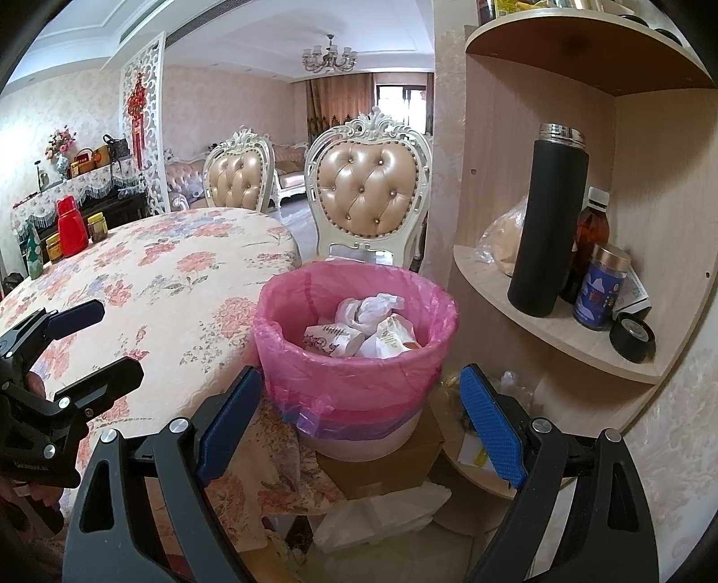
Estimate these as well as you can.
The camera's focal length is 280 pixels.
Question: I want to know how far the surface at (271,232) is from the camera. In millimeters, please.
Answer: Its depth is about 622mm.

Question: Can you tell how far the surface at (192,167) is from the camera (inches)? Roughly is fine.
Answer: About 113in from the camera.

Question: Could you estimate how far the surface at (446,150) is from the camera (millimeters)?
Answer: That's 412mm.

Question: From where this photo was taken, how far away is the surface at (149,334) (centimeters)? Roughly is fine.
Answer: Its depth is about 29cm.

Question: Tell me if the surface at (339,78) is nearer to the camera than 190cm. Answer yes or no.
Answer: No.

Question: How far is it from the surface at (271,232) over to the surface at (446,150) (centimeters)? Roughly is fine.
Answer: The distance is about 43cm.

